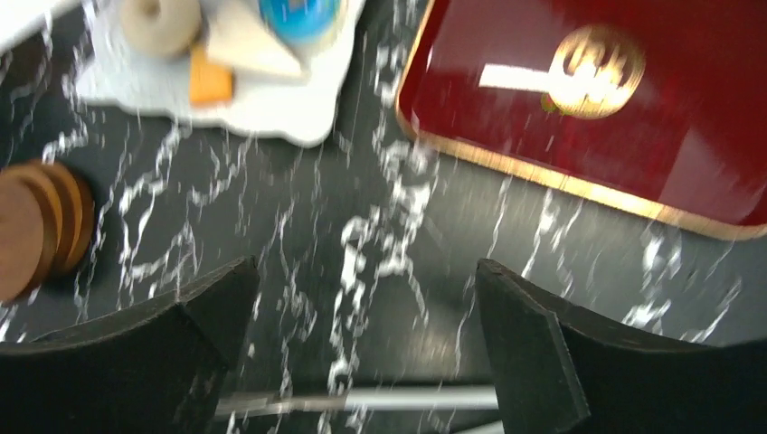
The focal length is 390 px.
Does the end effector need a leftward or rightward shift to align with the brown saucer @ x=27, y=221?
left
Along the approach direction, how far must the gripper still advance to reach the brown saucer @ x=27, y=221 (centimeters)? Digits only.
13.2
